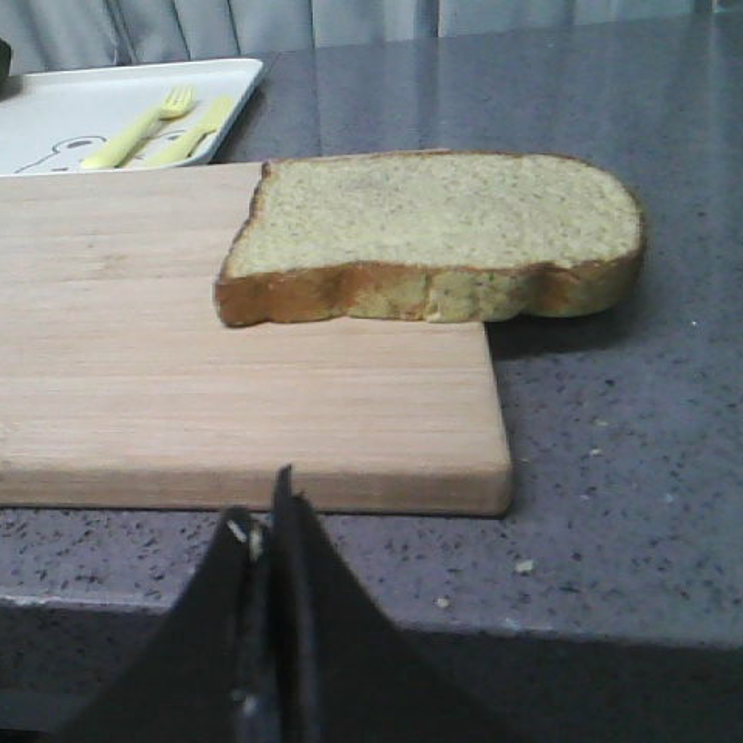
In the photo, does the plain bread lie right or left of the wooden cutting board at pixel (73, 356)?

Right.

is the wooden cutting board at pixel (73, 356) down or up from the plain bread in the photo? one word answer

Down.

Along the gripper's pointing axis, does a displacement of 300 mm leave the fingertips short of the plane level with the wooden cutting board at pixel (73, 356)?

No.

